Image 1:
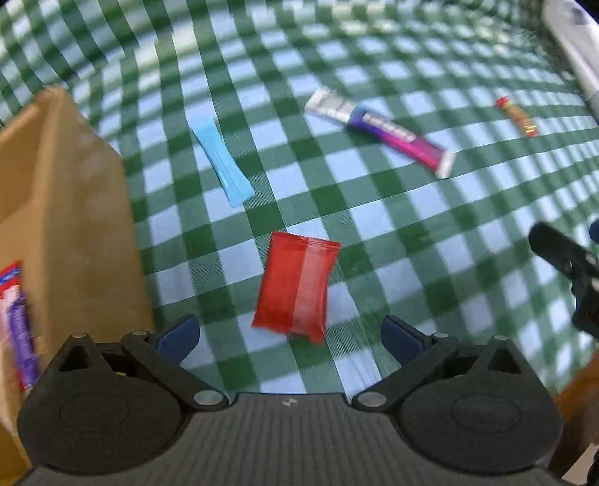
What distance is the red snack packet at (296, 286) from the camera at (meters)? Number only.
0.213
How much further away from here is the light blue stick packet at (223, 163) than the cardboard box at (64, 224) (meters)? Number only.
0.122
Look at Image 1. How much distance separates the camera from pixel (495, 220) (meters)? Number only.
0.228
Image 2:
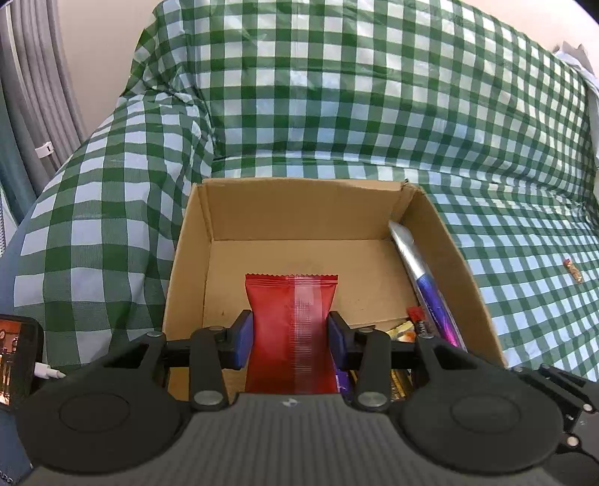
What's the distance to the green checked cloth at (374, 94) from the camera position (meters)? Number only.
0.461
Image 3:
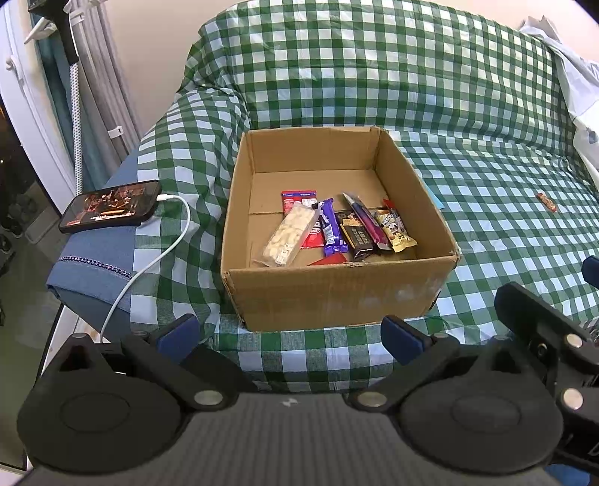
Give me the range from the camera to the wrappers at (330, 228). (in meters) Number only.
0.435
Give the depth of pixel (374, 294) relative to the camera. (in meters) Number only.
0.327
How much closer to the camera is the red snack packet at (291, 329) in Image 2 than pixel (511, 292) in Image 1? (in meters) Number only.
0.058
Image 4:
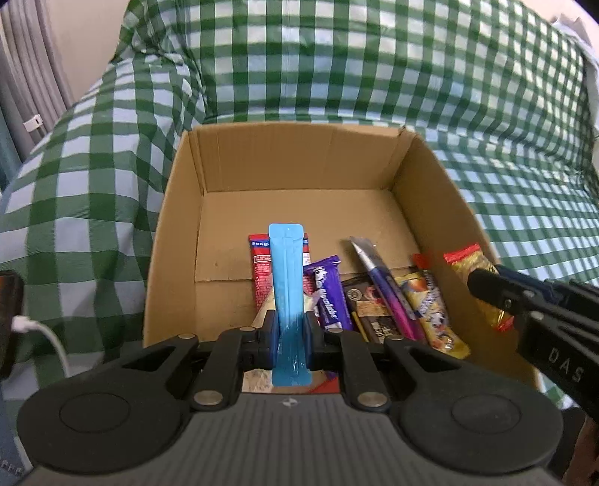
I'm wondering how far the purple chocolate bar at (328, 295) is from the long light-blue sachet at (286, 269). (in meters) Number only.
0.096
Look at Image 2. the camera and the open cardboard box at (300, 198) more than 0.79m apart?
No
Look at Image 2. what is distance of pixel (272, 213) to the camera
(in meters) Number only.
0.352
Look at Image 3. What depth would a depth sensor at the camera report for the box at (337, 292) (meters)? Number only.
0.318
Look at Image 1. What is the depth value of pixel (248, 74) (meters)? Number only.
0.285
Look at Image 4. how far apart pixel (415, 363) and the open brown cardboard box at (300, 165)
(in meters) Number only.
0.302
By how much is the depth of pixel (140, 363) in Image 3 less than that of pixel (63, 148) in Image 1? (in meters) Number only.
0.066
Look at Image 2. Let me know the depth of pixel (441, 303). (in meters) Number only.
0.279
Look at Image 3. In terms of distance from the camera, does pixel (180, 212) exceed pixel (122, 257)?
Yes
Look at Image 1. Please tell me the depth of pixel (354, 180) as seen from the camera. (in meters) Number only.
0.245
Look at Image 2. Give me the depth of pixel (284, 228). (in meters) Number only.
0.373
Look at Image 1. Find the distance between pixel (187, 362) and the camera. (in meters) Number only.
0.206
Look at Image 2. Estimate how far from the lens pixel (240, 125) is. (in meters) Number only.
0.496
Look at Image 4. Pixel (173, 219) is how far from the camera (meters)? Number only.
0.225
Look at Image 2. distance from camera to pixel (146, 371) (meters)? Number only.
0.067
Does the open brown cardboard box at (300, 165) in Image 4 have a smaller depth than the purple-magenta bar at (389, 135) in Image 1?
No
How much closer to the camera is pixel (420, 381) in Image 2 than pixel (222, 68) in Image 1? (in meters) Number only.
0.217
